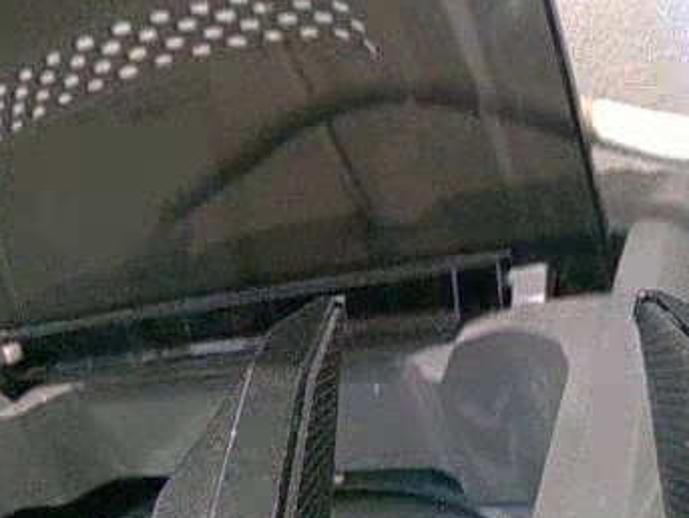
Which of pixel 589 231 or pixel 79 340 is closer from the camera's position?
pixel 589 231

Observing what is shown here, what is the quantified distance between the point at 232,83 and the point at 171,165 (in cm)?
6.6

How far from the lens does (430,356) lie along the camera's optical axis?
13.50 inches

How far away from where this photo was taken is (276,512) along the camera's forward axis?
7.6cm

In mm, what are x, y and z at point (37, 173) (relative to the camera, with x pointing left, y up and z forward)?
(176, 50, 479)

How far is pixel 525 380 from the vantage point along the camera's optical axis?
12.81 inches

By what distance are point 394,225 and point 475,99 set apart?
78 millimetres

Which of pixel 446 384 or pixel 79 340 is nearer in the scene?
pixel 446 384

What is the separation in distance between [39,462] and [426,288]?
0.913 feet

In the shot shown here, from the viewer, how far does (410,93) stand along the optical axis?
353mm

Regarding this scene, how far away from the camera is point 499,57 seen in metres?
0.32

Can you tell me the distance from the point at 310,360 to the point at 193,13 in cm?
32.6

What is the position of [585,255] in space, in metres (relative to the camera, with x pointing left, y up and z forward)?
(-0.105, 0.001, 0.348)

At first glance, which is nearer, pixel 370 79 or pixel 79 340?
pixel 370 79

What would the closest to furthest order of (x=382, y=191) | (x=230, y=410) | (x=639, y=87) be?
(x=230, y=410) → (x=382, y=191) → (x=639, y=87)

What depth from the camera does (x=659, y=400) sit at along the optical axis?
10.2 centimetres

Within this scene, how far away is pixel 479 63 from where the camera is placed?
0.33 m

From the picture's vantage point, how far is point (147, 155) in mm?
441

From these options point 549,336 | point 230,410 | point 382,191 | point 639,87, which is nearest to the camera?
point 230,410

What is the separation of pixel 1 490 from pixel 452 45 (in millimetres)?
402

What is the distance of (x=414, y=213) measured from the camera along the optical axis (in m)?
0.38

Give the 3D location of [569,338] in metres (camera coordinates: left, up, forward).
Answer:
(-0.082, -0.029, 0.295)

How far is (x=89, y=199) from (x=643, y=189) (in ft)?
0.99
